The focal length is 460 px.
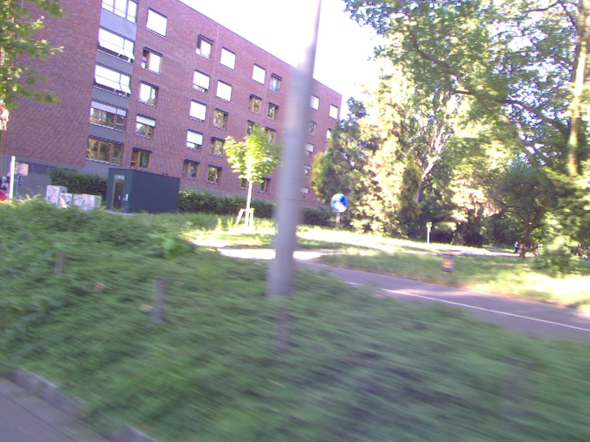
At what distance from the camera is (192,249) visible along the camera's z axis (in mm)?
8352

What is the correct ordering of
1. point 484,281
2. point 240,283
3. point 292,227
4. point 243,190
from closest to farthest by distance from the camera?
point 292,227
point 240,283
point 484,281
point 243,190

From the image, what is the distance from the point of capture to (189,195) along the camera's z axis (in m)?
40.7

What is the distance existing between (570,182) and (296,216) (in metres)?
20.3

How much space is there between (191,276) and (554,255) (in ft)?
68.7

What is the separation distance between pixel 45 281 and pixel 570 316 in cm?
946

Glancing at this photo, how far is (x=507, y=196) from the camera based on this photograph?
4005cm

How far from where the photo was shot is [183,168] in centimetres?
4980

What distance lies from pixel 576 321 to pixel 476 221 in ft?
134

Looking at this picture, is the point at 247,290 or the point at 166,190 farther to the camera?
the point at 166,190

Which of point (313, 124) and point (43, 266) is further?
point (43, 266)

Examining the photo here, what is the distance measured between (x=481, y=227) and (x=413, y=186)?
27.8 ft

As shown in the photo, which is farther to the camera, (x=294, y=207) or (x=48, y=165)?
(x=48, y=165)

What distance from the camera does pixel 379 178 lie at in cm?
3801

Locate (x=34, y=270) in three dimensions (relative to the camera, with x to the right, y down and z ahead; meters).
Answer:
(-2.75, 0.51, 5.26)

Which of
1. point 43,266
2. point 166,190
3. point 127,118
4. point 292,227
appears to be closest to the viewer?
point 292,227

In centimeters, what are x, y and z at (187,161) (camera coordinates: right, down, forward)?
(-1109, -595, 5003)

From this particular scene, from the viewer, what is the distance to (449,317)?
5.28m

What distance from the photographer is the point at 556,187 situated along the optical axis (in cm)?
2101

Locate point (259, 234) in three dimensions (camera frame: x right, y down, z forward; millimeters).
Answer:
(-1530, 609, 20934)

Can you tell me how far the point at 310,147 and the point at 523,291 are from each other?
888cm

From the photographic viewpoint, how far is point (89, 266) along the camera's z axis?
5387mm

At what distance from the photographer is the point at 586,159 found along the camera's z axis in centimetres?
2071
